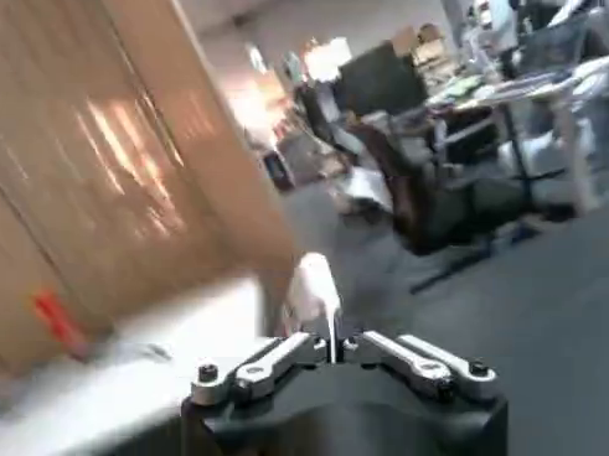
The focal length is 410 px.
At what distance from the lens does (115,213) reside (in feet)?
4.324

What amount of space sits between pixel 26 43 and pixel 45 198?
45.9 cm

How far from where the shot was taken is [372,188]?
3794mm

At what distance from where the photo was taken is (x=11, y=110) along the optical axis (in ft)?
4.062

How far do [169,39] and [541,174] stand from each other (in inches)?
111.12

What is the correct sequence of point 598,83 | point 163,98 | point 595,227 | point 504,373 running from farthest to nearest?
point 598,83 > point 163,98 > point 595,227 > point 504,373

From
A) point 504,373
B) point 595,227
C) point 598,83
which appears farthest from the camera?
point 598,83

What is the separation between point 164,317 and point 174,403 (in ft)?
1.669

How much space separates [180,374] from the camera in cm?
79.5

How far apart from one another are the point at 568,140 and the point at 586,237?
1.541m

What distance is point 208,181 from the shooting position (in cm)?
124.4

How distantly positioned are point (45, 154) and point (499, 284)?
1319 millimetres

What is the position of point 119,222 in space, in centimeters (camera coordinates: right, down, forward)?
(-59.4, -1.8, 132.3)

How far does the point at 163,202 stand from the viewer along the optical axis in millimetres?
1316

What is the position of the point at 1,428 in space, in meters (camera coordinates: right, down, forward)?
(-0.722, 0.478, 0.982)

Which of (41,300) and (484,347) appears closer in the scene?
(484,347)

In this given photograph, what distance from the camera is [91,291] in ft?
4.457

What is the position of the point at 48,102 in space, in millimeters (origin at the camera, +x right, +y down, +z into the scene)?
(-772, -381, 1242)

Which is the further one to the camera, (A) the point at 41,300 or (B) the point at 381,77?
(B) the point at 381,77

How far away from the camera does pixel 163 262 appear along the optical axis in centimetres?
134.7

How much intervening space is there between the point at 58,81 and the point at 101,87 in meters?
0.125

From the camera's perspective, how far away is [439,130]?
2403 millimetres

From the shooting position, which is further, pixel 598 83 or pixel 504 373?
pixel 598 83
